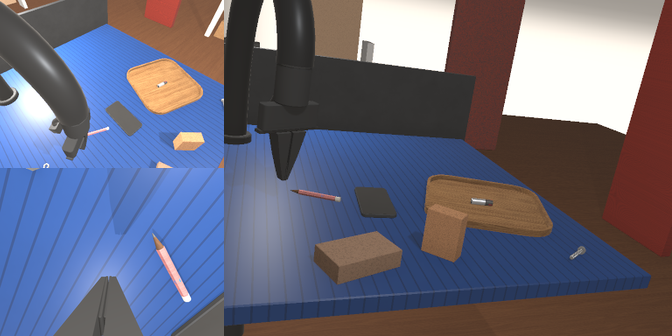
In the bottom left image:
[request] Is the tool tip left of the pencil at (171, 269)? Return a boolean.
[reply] true
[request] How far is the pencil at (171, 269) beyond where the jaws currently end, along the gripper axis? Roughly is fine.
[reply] 4 centimetres
